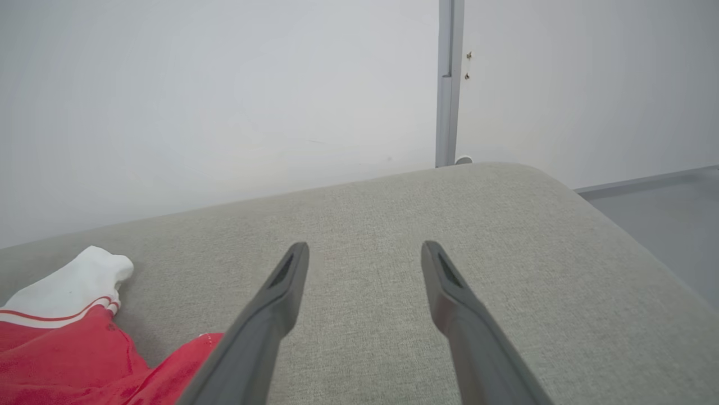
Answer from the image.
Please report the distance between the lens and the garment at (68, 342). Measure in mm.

Roughly 190mm.

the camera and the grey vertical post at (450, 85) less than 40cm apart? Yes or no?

No.

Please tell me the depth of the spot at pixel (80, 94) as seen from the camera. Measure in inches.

Roughly 18in.

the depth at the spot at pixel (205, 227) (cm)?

Roughly 38cm.

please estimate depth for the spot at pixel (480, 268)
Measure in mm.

Roughly 268mm.

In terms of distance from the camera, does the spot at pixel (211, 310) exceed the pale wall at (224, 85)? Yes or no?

No.

